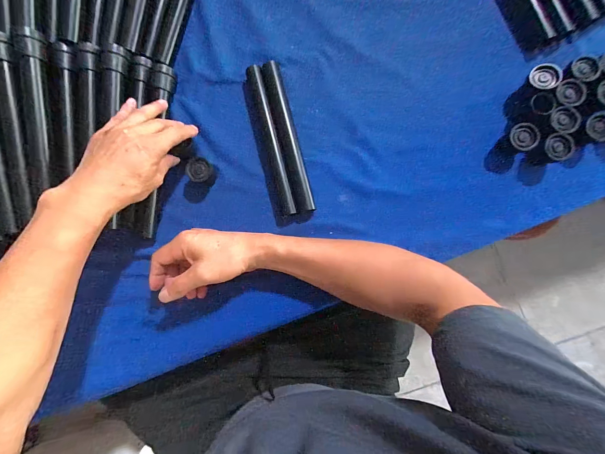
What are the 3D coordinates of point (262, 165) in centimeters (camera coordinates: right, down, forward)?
(-5.8, -9.0, 39.9)

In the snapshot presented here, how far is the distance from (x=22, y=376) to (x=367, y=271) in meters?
0.335

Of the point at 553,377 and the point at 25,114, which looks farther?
the point at 25,114

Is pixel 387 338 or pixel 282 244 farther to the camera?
pixel 387 338

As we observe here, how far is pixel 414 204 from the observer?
436 mm

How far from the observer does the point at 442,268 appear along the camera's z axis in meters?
0.321

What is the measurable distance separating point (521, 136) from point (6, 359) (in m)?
0.573

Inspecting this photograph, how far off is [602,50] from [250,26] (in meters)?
0.452

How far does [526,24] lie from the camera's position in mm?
372

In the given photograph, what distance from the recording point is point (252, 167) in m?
0.403

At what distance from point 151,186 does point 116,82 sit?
169 mm

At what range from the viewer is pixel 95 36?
14.98 inches

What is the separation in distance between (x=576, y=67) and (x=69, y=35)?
65.5 cm

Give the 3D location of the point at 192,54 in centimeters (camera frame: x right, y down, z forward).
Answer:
(-16.7, -26.2, 41.3)

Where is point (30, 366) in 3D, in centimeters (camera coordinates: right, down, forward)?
(-23.5, 12.0, 23.5)

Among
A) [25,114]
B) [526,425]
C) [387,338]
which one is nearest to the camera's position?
[526,425]

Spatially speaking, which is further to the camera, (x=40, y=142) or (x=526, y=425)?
(x=40, y=142)

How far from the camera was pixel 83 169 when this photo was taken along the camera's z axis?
292mm

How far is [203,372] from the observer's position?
488 millimetres

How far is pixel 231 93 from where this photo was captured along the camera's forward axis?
0.413 metres

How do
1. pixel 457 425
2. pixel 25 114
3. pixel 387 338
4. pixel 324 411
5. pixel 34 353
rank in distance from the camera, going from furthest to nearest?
1. pixel 387 338
2. pixel 25 114
3. pixel 324 411
4. pixel 34 353
5. pixel 457 425

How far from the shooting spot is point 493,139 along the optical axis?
0.375m

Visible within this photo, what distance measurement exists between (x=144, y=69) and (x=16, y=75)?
145 mm
